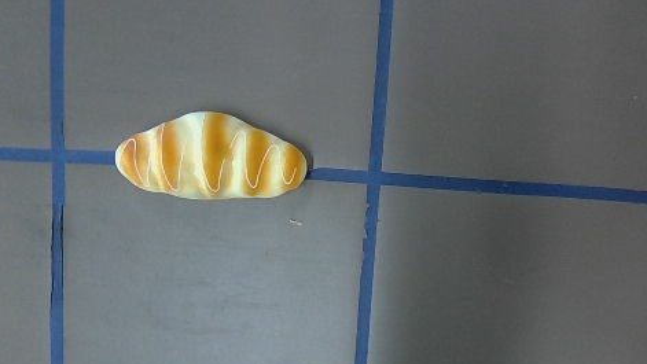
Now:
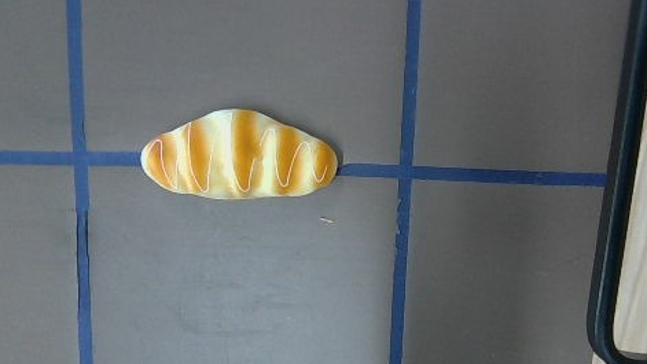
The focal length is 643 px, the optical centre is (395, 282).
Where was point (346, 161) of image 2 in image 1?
[316, 165]
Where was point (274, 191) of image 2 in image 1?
[243, 192]
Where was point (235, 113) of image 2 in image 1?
[207, 115]
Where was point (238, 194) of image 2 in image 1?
[208, 194]
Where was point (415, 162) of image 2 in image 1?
[384, 169]
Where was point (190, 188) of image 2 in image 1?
[161, 187]
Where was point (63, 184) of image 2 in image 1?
[41, 180]
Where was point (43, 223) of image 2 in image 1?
[19, 217]
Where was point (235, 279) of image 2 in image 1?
[205, 278]
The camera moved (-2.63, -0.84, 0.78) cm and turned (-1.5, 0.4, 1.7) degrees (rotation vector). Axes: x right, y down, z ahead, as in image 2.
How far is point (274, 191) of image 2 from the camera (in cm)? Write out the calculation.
Same point in image 1: (243, 192)
Lens distortion: small
With the camera's turn undone = (243, 192) rotated by (1.5, -0.4, -1.7) degrees = (235, 179)
Parallax in x = 235 - 274 = -39 px
Pixels from centre = 235 - 395 = -160 px
Depth = (focal length * move right - pixels from centre * move ahead) / parallax = (643 * (-2.63) - (-160) * 0.78) / (-39) = (-1691.09 - (-124.8)) / (-39) = -1566.29 / (-39) = 40.2 cm
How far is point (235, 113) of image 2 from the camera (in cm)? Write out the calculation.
Same point in image 1: (207, 115)
Lens distortion: small
With the camera's turn undone = (207, 115) rotated by (1.5, -0.4, -1.7) degrees = (196, 102)
Parallax in x = 196 - 235 = -39 px
Pixels from centre = 196 - 395 = -199 px
Depth = (focal length * move right - pixels from centre * move ahead) / parallax = (643 * (-2.63) - (-199) * 0.78) / (-39) = (-1691.09 - (-155.22)) / (-39) = -1535.87 / (-39) = 39.4 cm
